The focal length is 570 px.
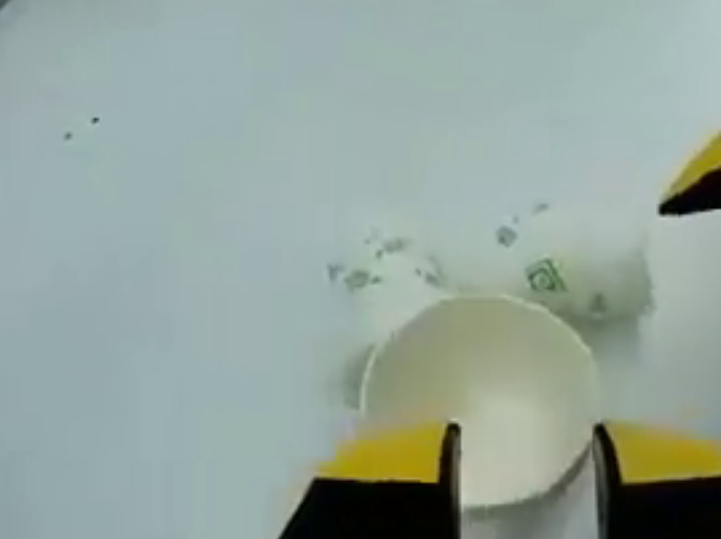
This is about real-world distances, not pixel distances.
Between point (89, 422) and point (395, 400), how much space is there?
0.809 ft

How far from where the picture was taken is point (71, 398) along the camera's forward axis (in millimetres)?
344

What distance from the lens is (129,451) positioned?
0.314m

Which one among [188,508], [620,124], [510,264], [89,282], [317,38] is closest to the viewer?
[510,264]

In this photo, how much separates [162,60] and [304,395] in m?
0.392

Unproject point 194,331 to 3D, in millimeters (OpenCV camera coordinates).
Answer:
(-106, 41, 348)

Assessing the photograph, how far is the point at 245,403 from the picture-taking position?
1.032 ft

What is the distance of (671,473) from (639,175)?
289 millimetres

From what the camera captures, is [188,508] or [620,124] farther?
[620,124]

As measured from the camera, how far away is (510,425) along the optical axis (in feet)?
0.572

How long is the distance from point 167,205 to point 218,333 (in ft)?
0.405

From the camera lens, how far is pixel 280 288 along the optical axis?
350 millimetres

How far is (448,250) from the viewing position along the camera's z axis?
278 millimetres

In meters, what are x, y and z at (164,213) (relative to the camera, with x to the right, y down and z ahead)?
(-0.149, -0.035, 0.409)

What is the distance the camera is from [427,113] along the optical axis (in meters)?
0.397

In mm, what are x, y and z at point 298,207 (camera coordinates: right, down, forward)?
(-42, -40, 379)

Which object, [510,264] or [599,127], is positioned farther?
[599,127]

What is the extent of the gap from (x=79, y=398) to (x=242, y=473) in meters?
0.135

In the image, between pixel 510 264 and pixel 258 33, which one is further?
pixel 258 33

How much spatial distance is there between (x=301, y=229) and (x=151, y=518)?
8.16 inches

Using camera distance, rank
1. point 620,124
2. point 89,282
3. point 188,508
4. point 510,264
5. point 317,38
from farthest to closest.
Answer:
point 317,38 → point 89,282 → point 620,124 → point 188,508 → point 510,264

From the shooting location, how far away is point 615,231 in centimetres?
23.7

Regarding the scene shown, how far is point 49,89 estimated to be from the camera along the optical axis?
1.862 ft
